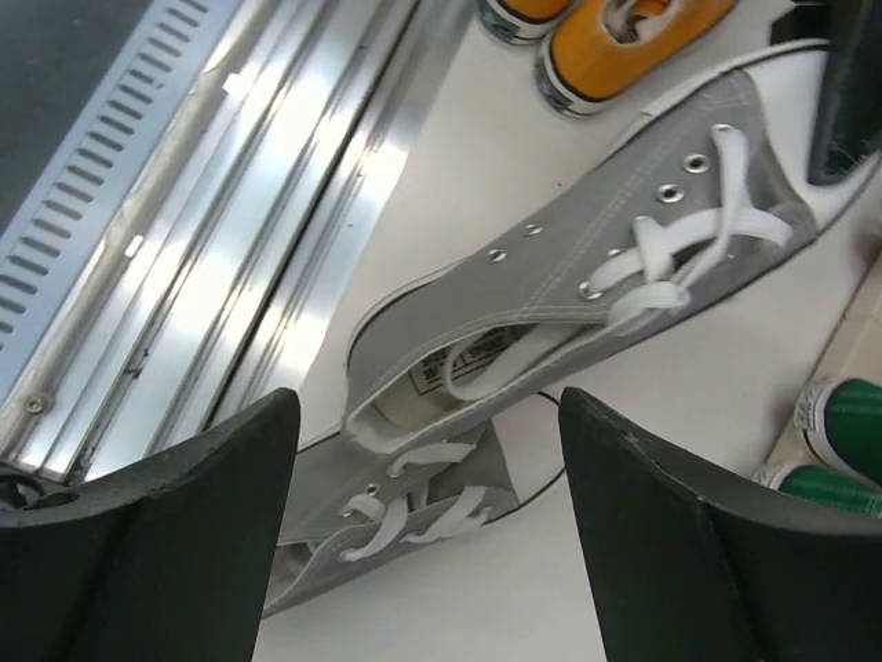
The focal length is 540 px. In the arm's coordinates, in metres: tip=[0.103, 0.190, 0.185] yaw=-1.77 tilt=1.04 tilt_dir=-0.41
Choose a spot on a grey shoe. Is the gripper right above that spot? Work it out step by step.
Grey shoe: pixel (365, 509)
Going straight down, the gripper lands at: (373, 407)
Gap right in the picture: about 0.008 m
Gap up in the picture: about -0.047 m
Picture right, in the arm's axes = (cos(yaw), sin(yaw)) = (cos(-1.77), sin(-1.77)) = (-0.198, -0.980)
Picture up, in the arm's axes = (-sin(yaw), cos(yaw)) = (0.980, -0.198)
Move = gap right * picture right + gap up * picture up = 0.008 * (-0.198, -0.980) + (-0.047) * (0.980, -0.198) = (-0.048, 0.001) m
Target = tip + move = (0.103, 0.190) + (-0.048, 0.001) = (0.055, 0.191) m
Length of the move = sqrt((-0.048)^2 + 0.001^2) = 0.048 m
Lined up (within 0.02 m)? 0.048 >= 0.02, so no
